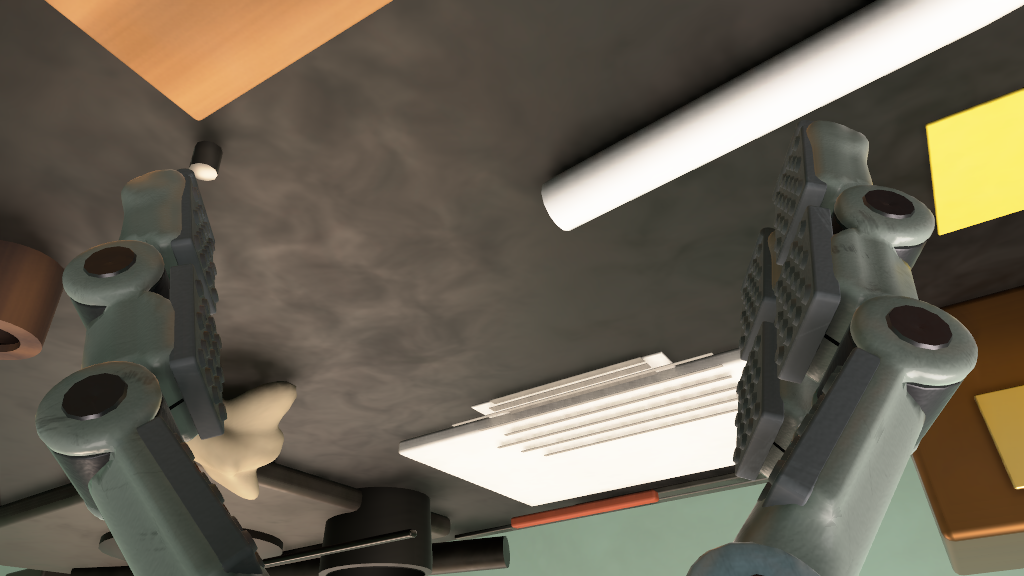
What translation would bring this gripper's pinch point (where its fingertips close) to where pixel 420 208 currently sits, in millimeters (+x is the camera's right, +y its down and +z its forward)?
(-59, -38, 327)

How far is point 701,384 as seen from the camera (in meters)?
0.697

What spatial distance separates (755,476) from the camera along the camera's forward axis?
120 millimetres

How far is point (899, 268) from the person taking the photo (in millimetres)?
102

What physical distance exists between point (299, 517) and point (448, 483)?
0.229 meters

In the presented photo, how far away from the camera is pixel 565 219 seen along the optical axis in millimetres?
432

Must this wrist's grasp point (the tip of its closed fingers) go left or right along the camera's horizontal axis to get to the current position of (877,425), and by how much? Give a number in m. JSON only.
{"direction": "right", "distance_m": 0.046}

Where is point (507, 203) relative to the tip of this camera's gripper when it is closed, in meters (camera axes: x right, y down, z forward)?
(0.001, -0.042, 0.327)

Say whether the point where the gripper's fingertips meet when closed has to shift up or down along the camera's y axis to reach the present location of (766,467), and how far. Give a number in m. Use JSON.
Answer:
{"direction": "down", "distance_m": 0.049}

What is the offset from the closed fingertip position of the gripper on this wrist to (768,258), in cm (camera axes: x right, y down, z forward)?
(5.8, 1.1, -0.3)

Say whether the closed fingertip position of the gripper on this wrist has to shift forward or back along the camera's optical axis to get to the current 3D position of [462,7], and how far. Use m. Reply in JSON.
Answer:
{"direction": "forward", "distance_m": 0.195}

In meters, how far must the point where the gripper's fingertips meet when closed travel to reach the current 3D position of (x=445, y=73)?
0.252

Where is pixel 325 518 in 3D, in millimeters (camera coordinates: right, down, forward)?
(-284, 351, 1032)

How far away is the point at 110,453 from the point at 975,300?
70.5cm

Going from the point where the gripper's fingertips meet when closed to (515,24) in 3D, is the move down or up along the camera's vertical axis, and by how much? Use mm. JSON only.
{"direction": "up", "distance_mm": 119}

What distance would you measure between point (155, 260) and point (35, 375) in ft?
2.247

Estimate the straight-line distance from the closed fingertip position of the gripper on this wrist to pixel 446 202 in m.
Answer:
0.328

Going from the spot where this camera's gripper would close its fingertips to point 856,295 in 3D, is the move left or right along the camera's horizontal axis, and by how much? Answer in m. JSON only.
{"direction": "right", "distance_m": 0.052}

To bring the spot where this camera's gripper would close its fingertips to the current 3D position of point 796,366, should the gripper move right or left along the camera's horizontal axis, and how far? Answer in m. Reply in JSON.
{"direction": "right", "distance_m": 0.047}

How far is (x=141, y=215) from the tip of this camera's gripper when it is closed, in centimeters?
6.7
